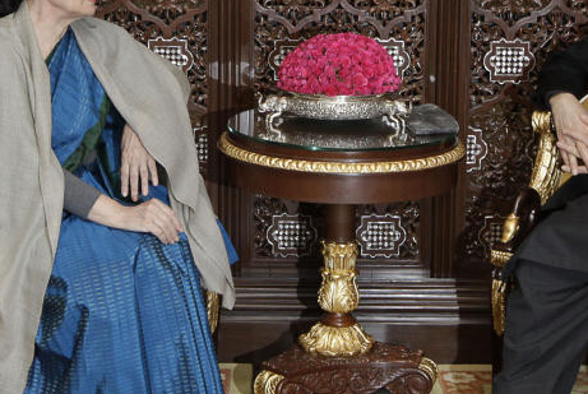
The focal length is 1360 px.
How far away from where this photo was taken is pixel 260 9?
476 centimetres

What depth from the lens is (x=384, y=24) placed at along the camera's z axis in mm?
4782

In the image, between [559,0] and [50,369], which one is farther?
[559,0]

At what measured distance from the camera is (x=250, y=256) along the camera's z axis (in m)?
5.00

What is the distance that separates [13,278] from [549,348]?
5.13 feet

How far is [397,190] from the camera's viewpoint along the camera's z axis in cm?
408

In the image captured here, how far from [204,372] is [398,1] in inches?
61.5

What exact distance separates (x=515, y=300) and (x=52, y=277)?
1.35 meters

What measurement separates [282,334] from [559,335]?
1.25 m

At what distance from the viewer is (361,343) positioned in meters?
4.43

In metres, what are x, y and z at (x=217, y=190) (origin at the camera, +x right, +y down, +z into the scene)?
(-0.28, -0.02, 4.96)

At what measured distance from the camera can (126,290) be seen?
12.7 ft

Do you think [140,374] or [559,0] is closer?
[140,374]

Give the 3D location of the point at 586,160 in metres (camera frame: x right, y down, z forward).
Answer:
(0.90, -0.11, 4.15)

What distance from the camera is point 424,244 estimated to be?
4973 mm

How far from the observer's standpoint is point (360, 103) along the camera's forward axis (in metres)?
4.24

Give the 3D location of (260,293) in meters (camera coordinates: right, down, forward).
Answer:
(-0.12, 0.35, 4.97)

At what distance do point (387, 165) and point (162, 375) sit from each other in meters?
0.90

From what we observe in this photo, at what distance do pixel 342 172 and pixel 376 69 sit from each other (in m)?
0.38

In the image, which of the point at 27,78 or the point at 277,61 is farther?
the point at 277,61

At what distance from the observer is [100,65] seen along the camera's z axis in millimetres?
4076
